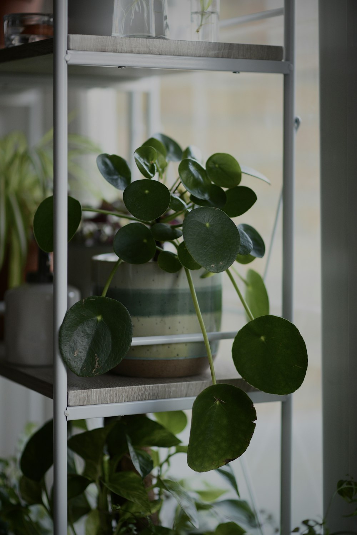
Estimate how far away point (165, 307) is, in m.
1.190
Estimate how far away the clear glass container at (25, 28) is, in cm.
127.4
